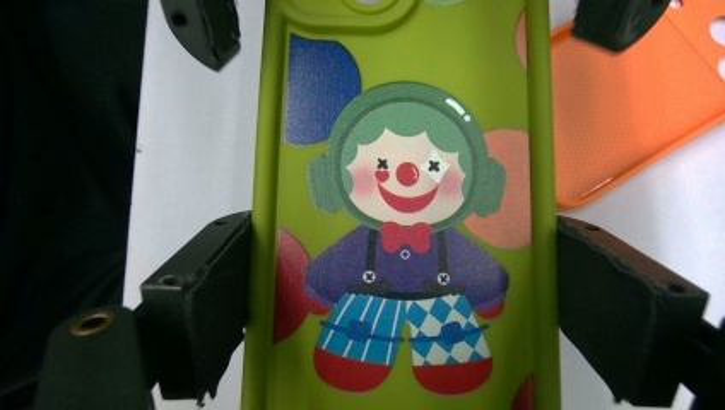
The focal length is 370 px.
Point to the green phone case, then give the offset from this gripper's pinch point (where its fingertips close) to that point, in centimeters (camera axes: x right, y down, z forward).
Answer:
(402, 212), offset (-0.1, -0.7, -3.6)

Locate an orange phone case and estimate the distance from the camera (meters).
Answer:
(635, 111), 0.175 meters

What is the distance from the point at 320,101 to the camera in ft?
0.263

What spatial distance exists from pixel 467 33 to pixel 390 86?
2.1 cm

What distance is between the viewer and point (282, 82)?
0.265 ft

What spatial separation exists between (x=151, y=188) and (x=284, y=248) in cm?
12.3

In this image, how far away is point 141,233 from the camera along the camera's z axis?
165 millimetres

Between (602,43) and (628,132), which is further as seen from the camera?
(628,132)

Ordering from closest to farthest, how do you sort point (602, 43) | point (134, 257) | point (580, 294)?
1. point (580, 294)
2. point (602, 43)
3. point (134, 257)

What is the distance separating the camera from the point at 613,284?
0.202 ft

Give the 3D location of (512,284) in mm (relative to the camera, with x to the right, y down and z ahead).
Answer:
(31, 16, 75)

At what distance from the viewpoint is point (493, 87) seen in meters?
0.080

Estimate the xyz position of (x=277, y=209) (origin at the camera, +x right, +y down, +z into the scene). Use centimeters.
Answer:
(-1.7, 0.1, 7.8)

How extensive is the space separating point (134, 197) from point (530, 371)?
0.170 meters

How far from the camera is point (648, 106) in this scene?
17.5cm

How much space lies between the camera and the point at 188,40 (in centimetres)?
8.5

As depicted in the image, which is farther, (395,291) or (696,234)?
(696,234)

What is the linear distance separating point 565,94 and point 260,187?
0.532ft

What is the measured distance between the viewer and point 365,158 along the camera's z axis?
78 mm
